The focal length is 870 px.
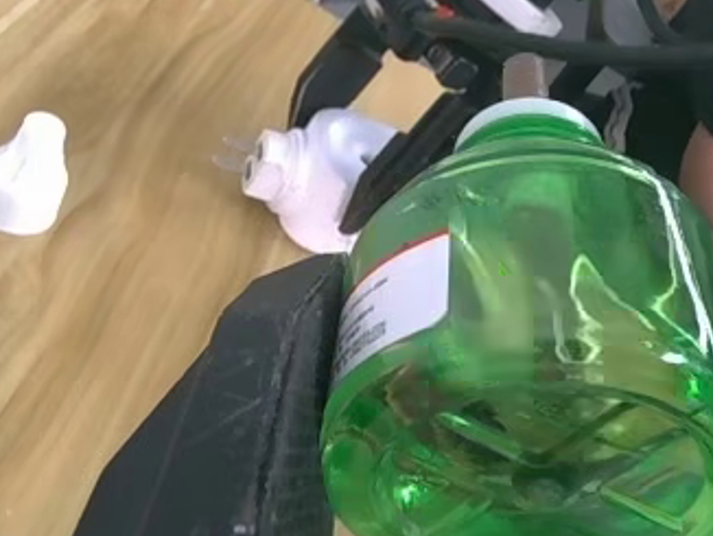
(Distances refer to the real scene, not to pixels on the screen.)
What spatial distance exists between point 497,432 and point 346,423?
0.52 inches

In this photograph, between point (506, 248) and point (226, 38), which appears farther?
point (226, 38)

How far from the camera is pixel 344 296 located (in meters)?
0.089

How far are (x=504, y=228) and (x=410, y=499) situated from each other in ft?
0.090

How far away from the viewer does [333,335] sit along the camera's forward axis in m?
0.087

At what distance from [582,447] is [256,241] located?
0.289 metres

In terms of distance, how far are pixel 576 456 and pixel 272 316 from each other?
30 mm

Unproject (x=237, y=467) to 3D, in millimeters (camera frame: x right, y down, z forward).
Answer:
(-8, 14, 64)

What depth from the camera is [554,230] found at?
7.7 cm

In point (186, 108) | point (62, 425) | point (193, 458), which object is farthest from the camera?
point (186, 108)

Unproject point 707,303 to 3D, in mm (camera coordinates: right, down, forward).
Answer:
(32, 3, 75)

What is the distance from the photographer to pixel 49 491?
0.261 m

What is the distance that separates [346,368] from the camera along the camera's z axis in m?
0.077

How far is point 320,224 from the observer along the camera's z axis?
0.353m

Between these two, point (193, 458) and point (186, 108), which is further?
point (186, 108)

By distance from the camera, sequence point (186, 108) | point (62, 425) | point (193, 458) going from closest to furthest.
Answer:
point (193, 458) < point (62, 425) < point (186, 108)

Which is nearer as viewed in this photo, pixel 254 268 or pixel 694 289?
pixel 694 289

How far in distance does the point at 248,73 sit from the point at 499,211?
37.2 cm

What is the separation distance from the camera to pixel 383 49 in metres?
0.314

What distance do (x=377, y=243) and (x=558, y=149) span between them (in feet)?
0.068

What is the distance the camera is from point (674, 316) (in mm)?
71

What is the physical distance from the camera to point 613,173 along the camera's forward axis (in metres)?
0.082

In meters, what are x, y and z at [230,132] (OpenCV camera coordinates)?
(-0.056, -0.061, 0.396)
